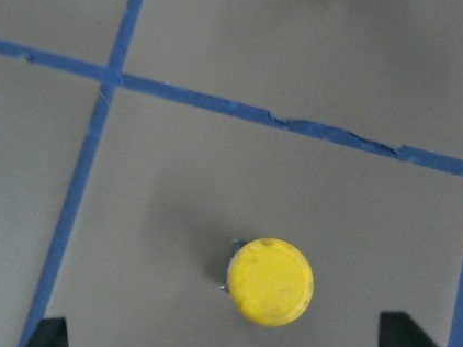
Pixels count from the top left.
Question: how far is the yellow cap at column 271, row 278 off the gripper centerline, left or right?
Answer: right 2.8 centimeters

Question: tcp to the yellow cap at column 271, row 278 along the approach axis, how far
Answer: 6.7 centimeters

